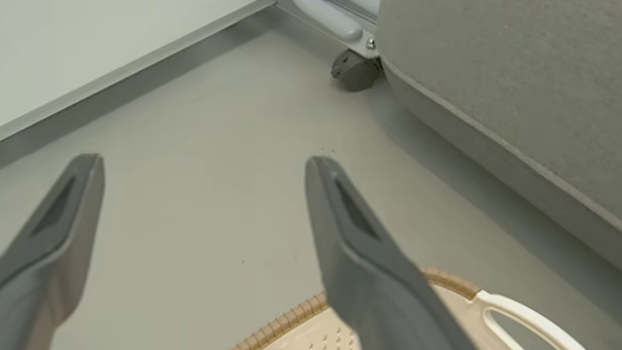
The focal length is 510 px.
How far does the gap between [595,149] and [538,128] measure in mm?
47

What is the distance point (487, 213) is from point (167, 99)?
1.431 feet

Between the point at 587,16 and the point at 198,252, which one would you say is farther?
the point at 198,252

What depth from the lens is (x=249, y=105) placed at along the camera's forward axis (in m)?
0.712

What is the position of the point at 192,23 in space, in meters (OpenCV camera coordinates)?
(-0.163, -0.215, 0.688)

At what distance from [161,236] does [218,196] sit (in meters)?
0.086

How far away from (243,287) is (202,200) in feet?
0.412

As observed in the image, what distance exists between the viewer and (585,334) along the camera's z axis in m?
0.533

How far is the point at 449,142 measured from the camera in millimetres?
618

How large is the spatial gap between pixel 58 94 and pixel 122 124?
0.349 ft

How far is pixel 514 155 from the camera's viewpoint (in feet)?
1.712

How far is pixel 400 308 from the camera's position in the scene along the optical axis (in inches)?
3.03

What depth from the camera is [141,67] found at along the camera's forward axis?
66.7 centimetres

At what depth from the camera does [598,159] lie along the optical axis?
1.488 feet

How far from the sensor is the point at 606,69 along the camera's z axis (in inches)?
16.24

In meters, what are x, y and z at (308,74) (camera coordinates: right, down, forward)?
(-0.003, -0.147, 0.755)

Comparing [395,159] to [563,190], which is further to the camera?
[395,159]

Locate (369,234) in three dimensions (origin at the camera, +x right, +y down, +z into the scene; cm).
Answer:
(0.9, 1.0, 8.9)

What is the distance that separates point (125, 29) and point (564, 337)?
54.8 centimetres

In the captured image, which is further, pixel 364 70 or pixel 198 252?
pixel 364 70

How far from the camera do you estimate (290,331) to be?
36.5 centimetres

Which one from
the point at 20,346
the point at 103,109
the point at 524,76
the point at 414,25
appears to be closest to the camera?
the point at 20,346

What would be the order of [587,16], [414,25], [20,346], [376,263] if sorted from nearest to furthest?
[20,346] → [376,263] → [587,16] → [414,25]
